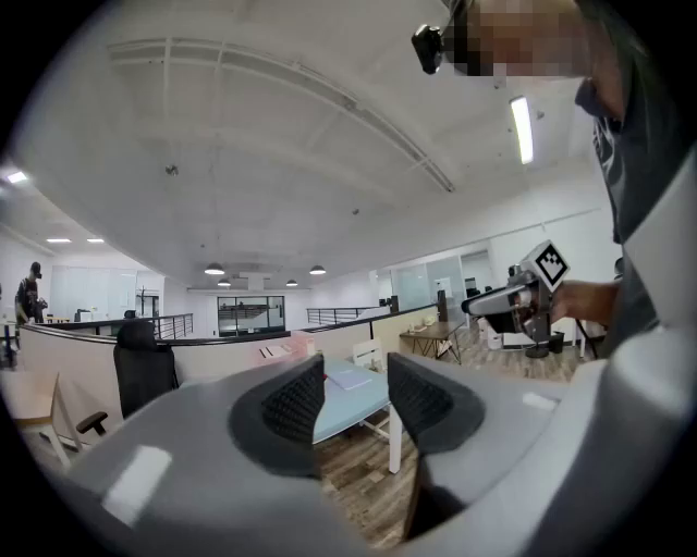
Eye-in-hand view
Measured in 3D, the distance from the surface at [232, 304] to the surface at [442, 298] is 7.37 meters.
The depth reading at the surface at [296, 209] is 3.67 meters.
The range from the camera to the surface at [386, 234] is 4.39 meters.
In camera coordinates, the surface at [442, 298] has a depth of 3.25 meters.
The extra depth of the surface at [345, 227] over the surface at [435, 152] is 2.64 meters.
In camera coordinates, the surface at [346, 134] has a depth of 2.00 meters.
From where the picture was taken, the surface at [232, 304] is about 5.86 meters away.
